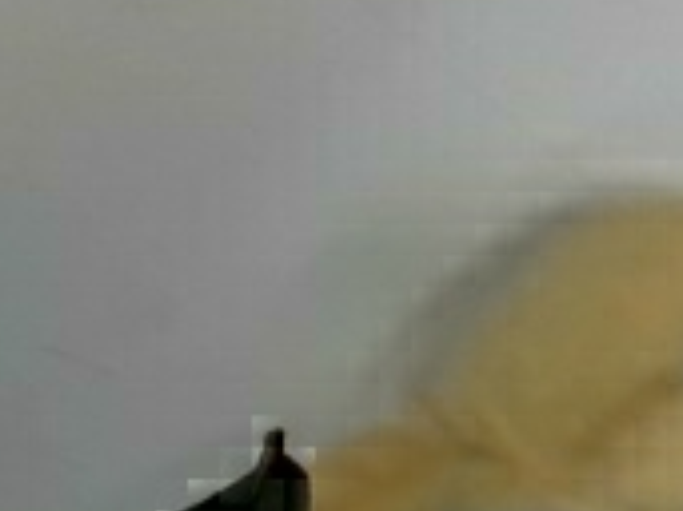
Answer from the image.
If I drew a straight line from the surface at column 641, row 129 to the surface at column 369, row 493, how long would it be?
98 millimetres.
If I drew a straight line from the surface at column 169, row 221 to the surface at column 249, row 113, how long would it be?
29 millimetres.
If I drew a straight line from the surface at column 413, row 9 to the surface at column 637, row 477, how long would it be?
111 millimetres.
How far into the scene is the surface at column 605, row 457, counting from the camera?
256 millimetres.
